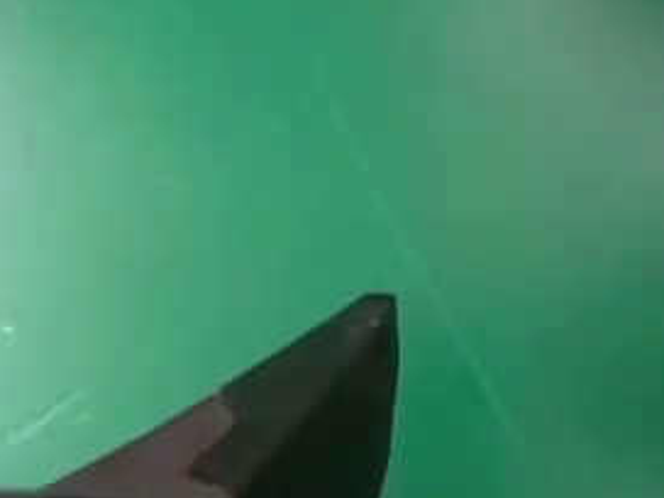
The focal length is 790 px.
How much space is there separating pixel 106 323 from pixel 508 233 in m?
0.07

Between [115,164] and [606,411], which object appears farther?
[115,164]

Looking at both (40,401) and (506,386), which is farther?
(40,401)

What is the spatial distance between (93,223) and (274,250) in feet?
0.12

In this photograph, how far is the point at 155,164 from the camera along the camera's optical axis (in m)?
0.15

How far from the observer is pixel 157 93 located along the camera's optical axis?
0.501ft

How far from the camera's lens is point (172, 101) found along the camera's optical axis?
152mm

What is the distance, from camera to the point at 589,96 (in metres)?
0.13

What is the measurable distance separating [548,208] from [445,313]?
0.03 metres

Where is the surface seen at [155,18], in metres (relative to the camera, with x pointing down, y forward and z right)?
(-0.043, 0.153, -0.032)

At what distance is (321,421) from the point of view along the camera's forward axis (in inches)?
3.02

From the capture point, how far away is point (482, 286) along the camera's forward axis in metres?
0.13

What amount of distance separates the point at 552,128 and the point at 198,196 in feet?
0.21

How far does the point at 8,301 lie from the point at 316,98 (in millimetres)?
69

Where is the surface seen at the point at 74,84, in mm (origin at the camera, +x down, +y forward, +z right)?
(-31, 159, -47)

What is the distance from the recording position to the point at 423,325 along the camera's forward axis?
0.13 meters

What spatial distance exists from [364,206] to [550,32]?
0.04 meters

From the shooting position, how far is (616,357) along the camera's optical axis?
0.12m

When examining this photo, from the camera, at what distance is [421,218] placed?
0.14 metres

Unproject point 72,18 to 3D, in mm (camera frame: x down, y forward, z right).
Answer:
(-44, 159, -48)
